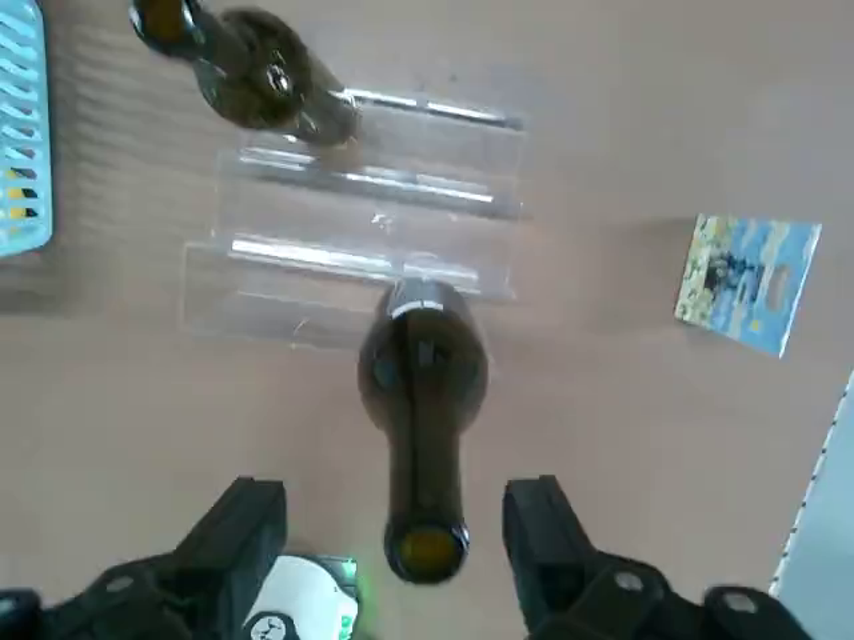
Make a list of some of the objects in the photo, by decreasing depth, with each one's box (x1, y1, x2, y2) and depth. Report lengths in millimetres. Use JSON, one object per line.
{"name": "light blue plastic basket", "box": [0, 0, 52, 257], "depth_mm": 510}
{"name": "brown glass bottle", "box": [131, 0, 359, 145], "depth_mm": 284}

